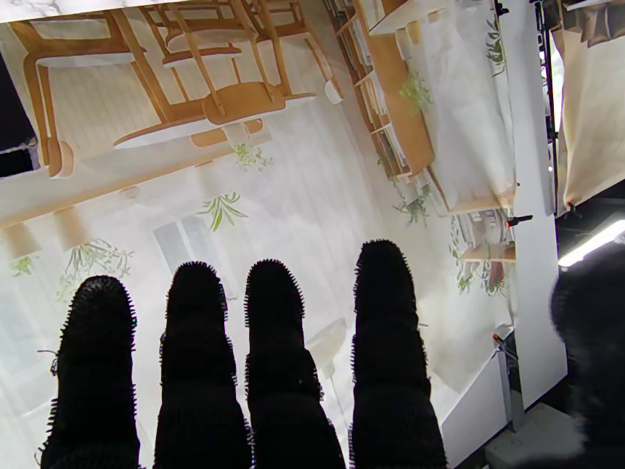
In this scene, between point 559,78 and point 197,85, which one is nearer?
point 197,85

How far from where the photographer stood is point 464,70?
1157 mm

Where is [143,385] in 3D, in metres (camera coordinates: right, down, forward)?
(-0.229, 0.203, 0.520)

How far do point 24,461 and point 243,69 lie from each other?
25.09 inches

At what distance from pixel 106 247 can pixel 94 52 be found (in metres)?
0.263

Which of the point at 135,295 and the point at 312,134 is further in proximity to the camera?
the point at 312,134

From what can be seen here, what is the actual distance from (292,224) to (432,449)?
2.062 feet

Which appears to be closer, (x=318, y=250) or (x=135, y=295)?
(x=135, y=295)

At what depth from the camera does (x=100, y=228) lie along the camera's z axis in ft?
1.643

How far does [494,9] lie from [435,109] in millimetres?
328

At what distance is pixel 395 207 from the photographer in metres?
0.937

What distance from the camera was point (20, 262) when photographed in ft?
1.461

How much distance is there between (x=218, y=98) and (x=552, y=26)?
194.9cm

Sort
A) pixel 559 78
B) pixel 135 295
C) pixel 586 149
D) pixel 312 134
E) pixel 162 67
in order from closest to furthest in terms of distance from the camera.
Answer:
pixel 135 295, pixel 162 67, pixel 312 134, pixel 559 78, pixel 586 149

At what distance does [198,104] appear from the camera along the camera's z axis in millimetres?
612

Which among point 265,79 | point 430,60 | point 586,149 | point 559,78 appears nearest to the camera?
point 265,79

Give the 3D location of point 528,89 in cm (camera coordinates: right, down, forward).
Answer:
(99.4, -67.1, 189.3)

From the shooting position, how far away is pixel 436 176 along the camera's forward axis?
3.570 ft

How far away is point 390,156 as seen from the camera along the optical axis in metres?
0.948

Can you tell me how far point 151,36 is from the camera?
566 millimetres

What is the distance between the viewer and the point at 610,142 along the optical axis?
2223 mm

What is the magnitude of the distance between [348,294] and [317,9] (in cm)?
59.4

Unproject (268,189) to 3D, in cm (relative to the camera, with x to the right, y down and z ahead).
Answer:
(-7.7, -7.8, 68.4)
